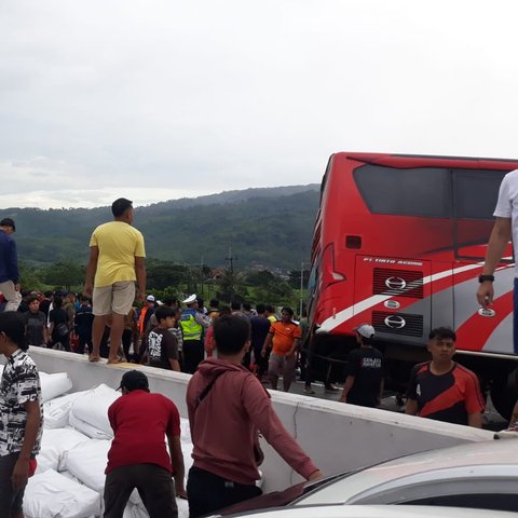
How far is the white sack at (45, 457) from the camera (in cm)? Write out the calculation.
Edges: (42, 444), (42, 472)
Actual size ≈ 22.2 cm
Apparent size = 472 - 444 = 28 px
Focal length ≈ 710 px
Depth = focal length × actual size / apparent size = 710 × 22.2 / 28 = 562.9 cm
